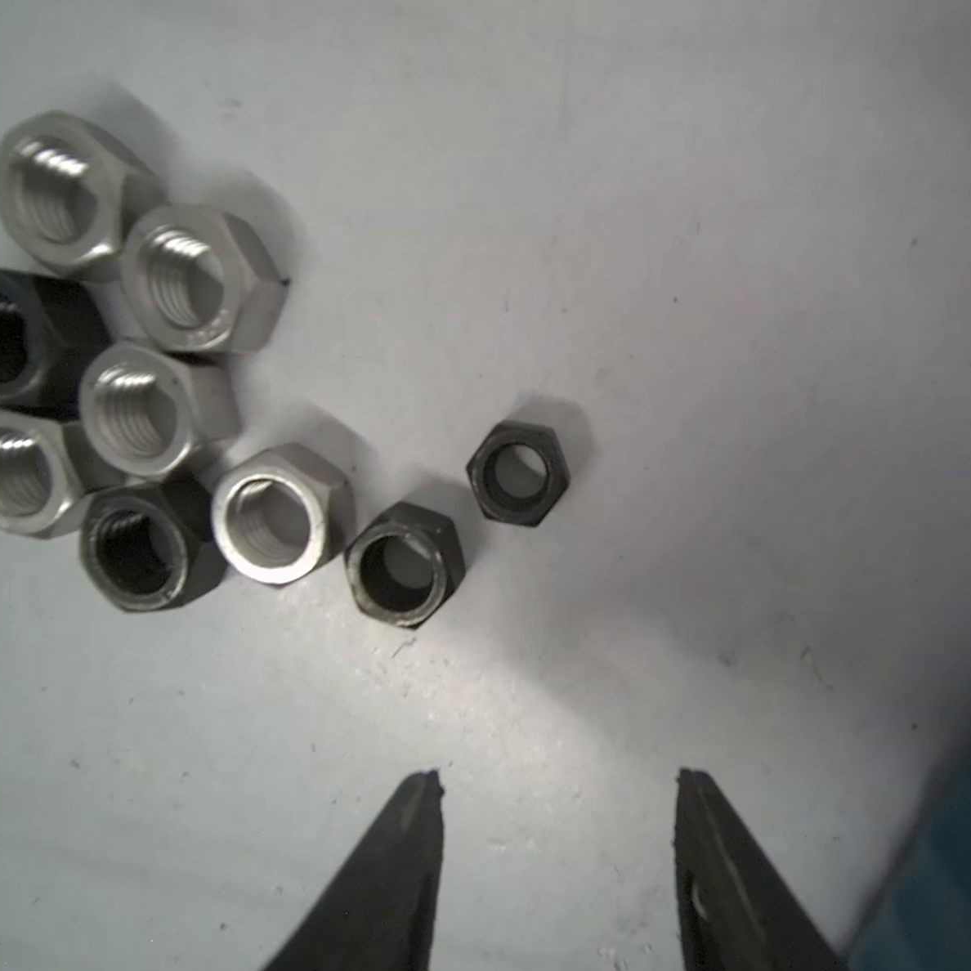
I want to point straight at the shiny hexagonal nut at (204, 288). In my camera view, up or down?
up

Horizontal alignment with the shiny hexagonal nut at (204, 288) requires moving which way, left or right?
left

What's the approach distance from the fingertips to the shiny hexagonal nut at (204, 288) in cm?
5 cm

